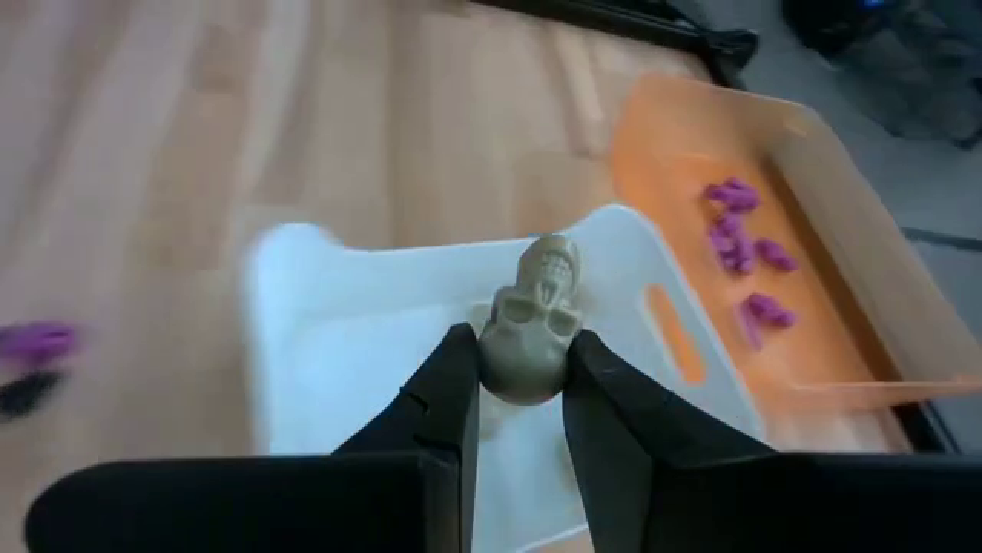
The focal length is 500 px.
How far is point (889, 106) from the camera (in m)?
2.850
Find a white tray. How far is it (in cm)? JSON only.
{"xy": [353, 309], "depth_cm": 26.1}
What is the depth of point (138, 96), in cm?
31.0
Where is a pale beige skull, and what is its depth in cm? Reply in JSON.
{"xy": [533, 324], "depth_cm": 9.4}
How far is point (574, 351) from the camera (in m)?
0.095
